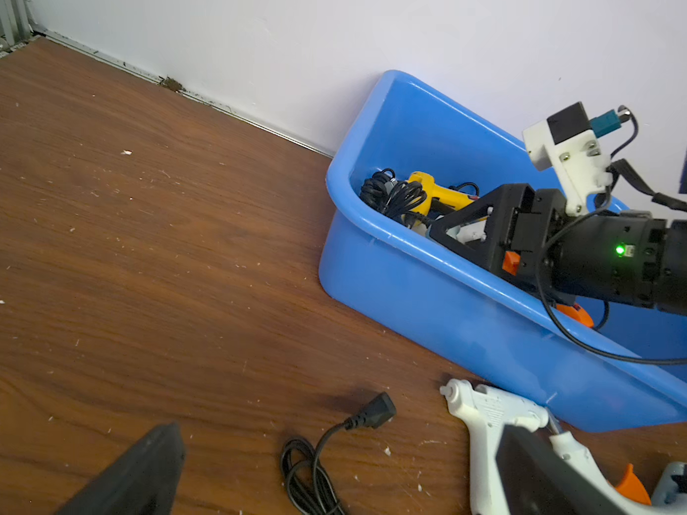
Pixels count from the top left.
Moving sideways, through which edge could the blue storage box seen at [449, 311] leave the frame only after the longer trip: left or right?
A. left B. right
Answer:
A
In a vertically flipped version of this photo, is the blue storage box seen at [449, 311] on the right or left?
A. right B. left
Answer:
A
